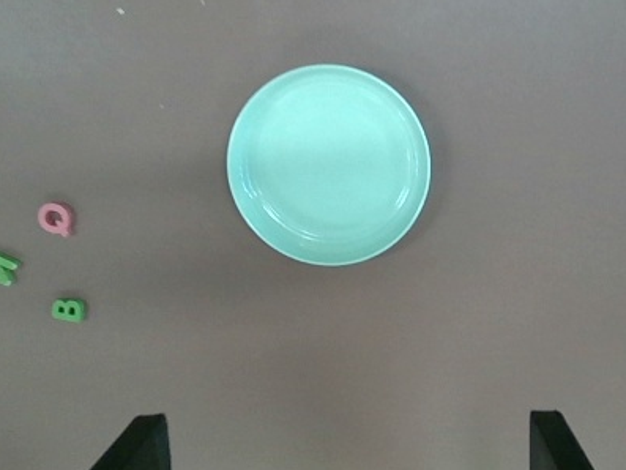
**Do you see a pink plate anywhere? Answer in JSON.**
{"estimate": false}

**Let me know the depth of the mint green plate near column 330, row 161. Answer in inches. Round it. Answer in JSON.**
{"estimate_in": 24}

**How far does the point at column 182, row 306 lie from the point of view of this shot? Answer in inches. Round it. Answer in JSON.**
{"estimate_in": 27}

